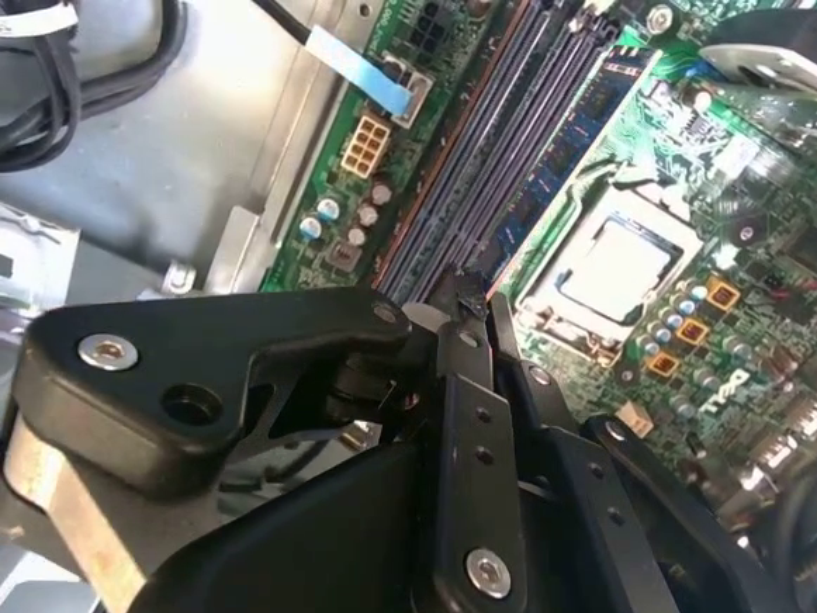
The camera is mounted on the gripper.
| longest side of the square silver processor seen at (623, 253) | 6.6 centimeters. |
